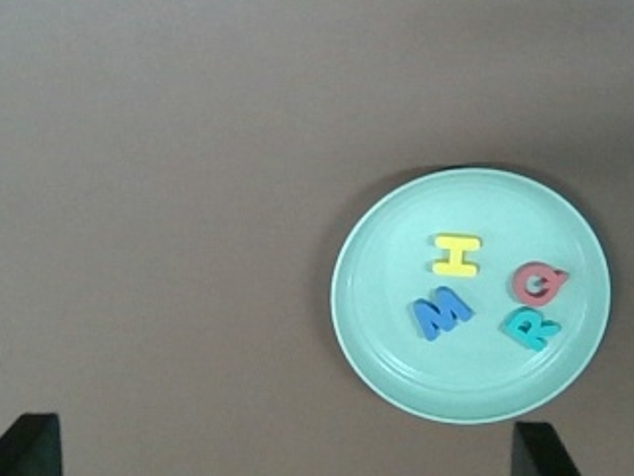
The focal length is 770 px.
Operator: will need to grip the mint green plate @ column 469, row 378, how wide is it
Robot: Around 19.8cm across.
